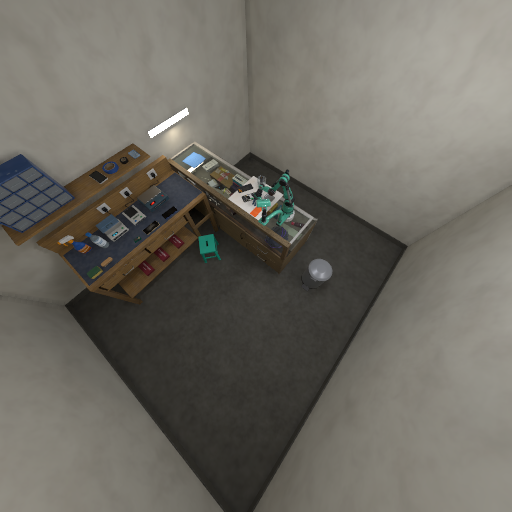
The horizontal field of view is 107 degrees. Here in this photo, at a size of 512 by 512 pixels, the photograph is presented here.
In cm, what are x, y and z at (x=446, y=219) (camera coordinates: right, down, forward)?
(191.4, -36.7, 189.5)

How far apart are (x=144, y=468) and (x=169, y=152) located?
2.666 m

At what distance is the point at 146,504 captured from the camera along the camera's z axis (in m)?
1.140

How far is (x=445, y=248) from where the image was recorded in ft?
5.339

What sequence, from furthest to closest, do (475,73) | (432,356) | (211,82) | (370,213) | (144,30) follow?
1. (370,213)
2. (211,82)
3. (144,30)
4. (475,73)
5. (432,356)

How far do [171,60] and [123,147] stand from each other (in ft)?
2.641

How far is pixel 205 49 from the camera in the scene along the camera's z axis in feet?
5.515

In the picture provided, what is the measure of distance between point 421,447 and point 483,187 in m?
1.949

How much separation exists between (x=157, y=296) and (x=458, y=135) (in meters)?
3.146

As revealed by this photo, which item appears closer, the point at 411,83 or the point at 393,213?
the point at 411,83

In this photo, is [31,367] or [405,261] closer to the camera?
[31,367]

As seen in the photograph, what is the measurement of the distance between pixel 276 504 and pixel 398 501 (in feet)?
3.475

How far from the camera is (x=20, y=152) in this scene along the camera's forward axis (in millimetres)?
1212

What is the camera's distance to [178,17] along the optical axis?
4.635 ft

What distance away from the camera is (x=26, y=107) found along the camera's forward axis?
3.694 ft

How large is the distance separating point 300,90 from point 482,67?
1320 mm

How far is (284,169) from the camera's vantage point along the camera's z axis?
2.857 metres

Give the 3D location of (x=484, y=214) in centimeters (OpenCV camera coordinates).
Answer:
(178.4, -32.4, 147.2)

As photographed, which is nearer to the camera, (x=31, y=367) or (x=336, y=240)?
(x=31, y=367)

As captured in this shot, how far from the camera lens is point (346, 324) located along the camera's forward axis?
6.927ft

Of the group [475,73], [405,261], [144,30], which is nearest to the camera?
[475,73]

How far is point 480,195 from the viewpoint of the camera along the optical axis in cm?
159.3

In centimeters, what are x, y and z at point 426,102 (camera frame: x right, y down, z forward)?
(127.8, -115.1, 141.4)
